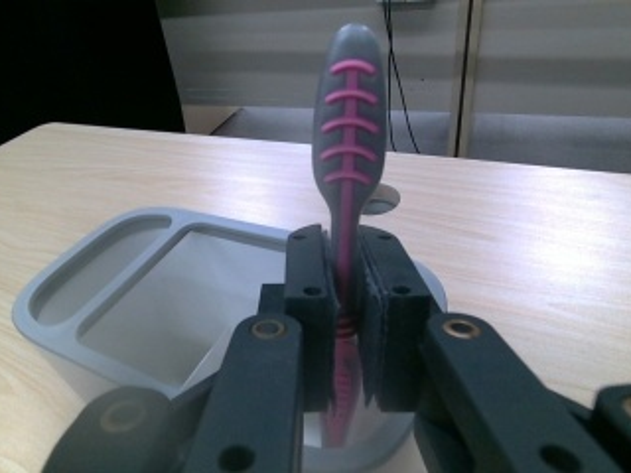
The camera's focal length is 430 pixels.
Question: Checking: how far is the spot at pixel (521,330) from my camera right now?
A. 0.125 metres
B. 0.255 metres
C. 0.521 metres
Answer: B

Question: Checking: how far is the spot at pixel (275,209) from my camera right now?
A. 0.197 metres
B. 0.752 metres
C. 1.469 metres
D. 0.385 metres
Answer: D

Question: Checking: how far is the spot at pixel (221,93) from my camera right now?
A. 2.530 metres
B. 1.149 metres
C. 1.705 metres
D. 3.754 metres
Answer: C

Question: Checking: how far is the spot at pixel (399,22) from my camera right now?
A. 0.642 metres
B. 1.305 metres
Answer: B

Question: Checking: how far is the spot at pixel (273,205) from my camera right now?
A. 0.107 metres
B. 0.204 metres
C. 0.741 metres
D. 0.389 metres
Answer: D

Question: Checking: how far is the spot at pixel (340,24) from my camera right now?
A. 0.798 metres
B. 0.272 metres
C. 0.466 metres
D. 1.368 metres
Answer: D

